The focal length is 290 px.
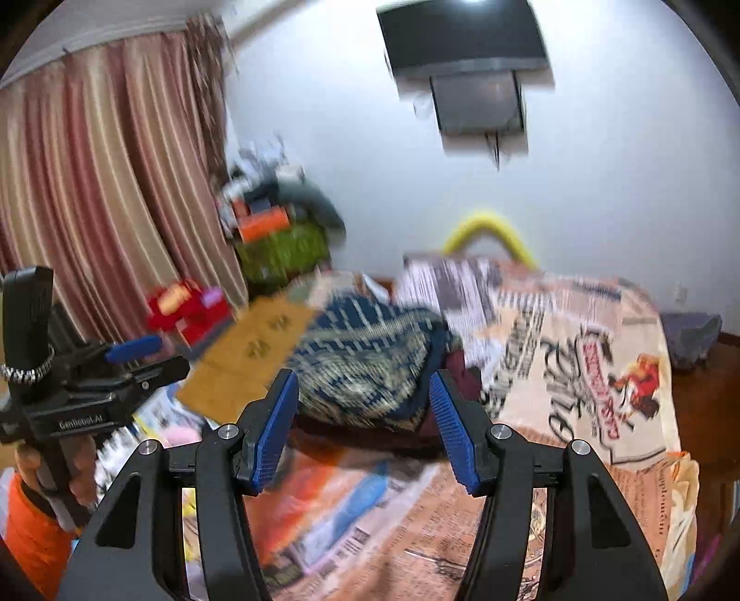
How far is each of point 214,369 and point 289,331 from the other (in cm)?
26.5

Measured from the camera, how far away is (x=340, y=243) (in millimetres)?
1791

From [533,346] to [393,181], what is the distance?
119.3 cm

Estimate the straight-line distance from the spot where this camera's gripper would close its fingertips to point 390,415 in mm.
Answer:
179

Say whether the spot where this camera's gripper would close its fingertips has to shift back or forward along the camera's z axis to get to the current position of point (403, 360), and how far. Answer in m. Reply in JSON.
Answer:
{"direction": "forward", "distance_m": 0.192}

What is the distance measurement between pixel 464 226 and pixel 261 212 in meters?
1.094

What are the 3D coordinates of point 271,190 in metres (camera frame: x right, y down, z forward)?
(-0.510, -0.662, 1.475)

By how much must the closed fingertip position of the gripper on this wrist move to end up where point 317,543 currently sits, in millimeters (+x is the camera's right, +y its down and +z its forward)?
(-62, 288, 161)

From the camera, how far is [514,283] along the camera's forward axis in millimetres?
657

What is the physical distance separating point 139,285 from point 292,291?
0.977m

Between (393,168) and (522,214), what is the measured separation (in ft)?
2.310

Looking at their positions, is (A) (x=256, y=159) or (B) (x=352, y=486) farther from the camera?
(A) (x=256, y=159)

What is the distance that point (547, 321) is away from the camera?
0.554m

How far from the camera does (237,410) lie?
2.027 ft

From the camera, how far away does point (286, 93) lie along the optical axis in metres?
1.338

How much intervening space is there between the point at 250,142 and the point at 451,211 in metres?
1.407

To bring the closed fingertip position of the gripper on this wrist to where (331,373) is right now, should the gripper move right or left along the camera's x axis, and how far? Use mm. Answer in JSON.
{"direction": "left", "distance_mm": 35}

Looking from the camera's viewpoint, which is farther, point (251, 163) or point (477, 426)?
point (251, 163)

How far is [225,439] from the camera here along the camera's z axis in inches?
2.84

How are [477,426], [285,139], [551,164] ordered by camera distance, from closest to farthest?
[477,426] → [551,164] → [285,139]

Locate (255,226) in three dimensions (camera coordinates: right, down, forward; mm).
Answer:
(-560, -427, 1414)

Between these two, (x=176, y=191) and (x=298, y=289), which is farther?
(x=176, y=191)

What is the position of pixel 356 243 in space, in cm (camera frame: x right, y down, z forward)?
(-3.0, -38.9, 174.1)

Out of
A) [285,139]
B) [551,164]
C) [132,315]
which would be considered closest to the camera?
[551,164]

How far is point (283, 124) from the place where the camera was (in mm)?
1470

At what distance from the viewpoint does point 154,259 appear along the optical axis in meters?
1.342

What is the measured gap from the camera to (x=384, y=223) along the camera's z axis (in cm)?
158.3
